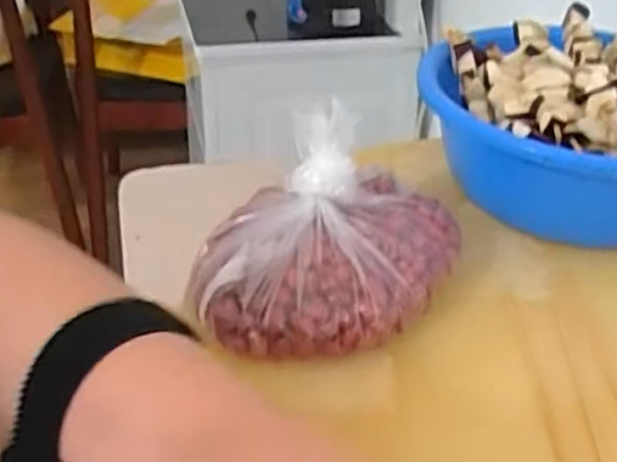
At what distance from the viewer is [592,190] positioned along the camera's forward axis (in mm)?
437

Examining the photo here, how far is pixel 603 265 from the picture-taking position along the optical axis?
0.473 m

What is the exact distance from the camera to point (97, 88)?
1710 millimetres

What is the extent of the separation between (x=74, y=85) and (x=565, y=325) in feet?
5.206

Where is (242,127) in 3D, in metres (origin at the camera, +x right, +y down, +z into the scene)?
(-0.093, -0.150, 1.157)

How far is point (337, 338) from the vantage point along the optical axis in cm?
38.3

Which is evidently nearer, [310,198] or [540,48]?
[310,198]

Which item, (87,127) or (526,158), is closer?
(526,158)

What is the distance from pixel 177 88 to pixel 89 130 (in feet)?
0.932

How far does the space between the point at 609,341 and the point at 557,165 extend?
98 millimetres

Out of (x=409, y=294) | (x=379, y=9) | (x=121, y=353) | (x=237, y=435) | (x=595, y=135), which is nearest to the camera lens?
(x=237, y=435)

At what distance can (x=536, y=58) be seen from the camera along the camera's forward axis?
0.502 m

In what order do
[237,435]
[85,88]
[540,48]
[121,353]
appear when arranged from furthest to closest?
[85,88]
[540,48]
[121,353]
[237,435]

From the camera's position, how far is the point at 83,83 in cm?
177.5

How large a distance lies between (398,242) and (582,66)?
17.5 cm

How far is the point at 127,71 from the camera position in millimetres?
1664

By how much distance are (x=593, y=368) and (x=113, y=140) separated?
4.866 feet

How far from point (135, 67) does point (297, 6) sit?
2.055 feet

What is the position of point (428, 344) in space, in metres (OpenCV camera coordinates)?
(0.062, 0.058, 0.409)

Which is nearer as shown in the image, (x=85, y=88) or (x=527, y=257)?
(x=527, y=257)

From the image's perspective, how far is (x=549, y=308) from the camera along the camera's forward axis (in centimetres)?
43.3

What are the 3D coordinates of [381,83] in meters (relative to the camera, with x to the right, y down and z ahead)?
(0.103, -0.207, 1.108)

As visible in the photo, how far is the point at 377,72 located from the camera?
110.2 cm
